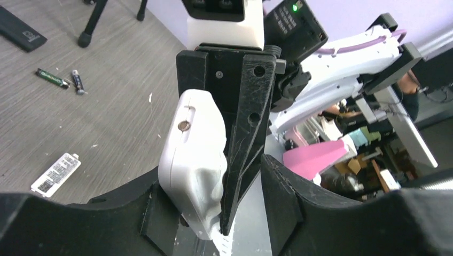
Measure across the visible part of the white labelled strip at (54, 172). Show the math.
True size ≈ 2.5 cm
Endpoints: (49, 167), (63, 182)
Size in pixels = √((63 − 49)² + (182 − 167)²) = 21 px
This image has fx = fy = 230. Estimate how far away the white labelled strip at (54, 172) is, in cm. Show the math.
Depth = focal length × true size / size in pixels = 230 × 2.5 / 21 = 27.4 cm
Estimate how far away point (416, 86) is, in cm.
75.4
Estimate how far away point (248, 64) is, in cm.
15.5
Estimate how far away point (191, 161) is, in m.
0.089
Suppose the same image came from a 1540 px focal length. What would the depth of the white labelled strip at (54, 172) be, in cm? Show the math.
Depth = focal length × true size / size in pixels = 1540 × 2.5 / 21 = 183.3 cm
